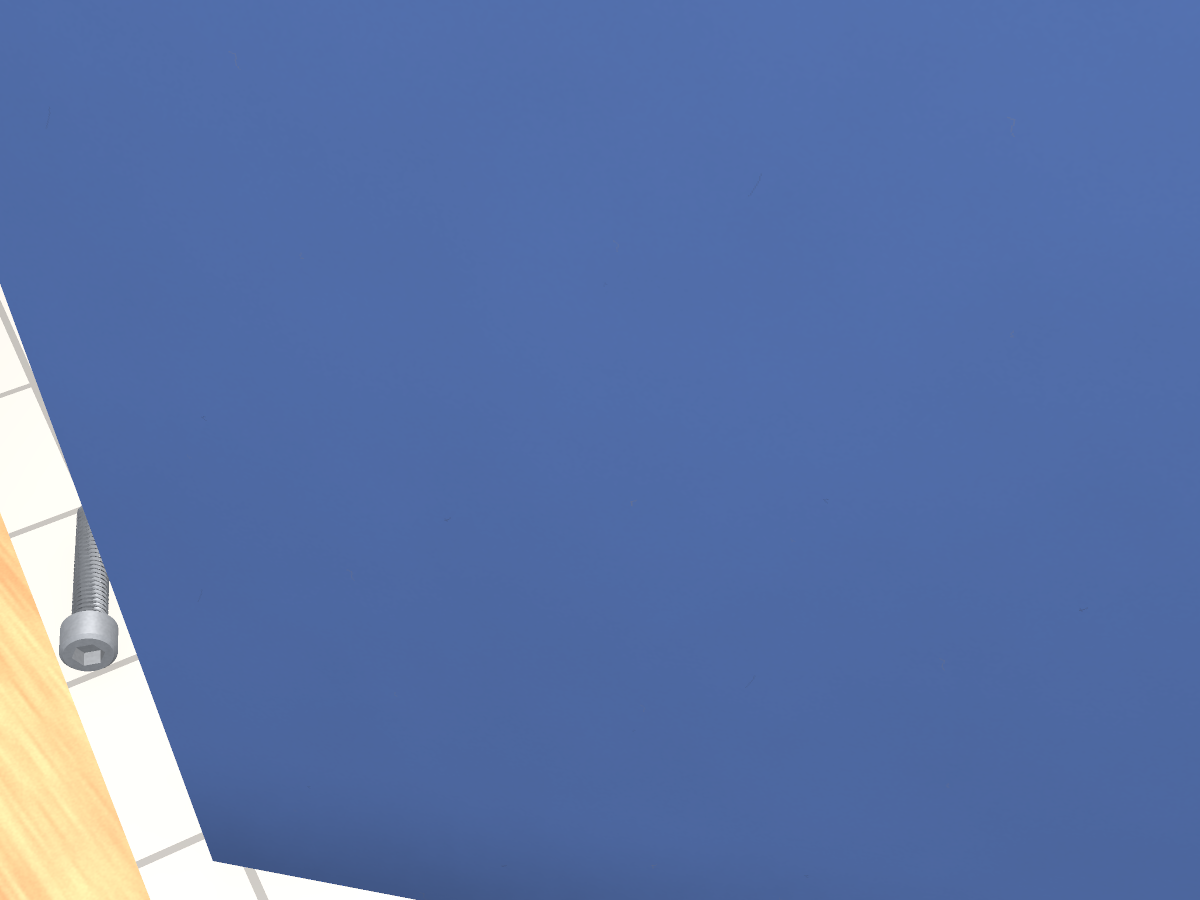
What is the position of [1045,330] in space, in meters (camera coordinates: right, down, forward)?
(0.053, -0.014, 0.206)

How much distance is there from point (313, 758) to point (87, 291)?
105 mm

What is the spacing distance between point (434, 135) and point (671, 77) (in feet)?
0.10

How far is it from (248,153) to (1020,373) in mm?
100

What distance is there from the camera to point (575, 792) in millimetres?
297

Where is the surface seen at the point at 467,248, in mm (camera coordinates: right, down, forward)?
(-17, -26, 219)

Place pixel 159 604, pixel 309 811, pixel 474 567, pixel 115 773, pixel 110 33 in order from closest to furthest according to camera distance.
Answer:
pixel 110 33 → pixel 474 567 → pixel 159 604 → pixel 309 811 → pixel 115 773

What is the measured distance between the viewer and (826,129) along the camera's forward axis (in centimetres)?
19.4

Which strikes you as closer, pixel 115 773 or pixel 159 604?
pixel 159 604

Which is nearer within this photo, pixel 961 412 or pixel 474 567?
pixel 961 412

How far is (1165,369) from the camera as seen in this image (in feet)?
0.68

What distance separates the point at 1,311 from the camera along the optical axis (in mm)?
478

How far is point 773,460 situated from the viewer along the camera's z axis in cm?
23.1

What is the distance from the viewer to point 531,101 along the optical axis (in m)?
0.20

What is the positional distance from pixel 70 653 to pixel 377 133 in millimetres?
205

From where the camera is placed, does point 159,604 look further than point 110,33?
Yes

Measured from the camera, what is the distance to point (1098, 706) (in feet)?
0.82

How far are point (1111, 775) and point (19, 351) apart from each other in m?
0.32

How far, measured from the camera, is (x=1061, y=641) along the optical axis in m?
0.24

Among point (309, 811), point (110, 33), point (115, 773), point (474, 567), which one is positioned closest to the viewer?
point (110, 33)

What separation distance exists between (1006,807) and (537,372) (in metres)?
0.11

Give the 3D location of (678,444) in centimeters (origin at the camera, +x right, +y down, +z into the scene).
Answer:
(1.1, -0.1, 23.4)

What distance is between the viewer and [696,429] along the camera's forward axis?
231mm
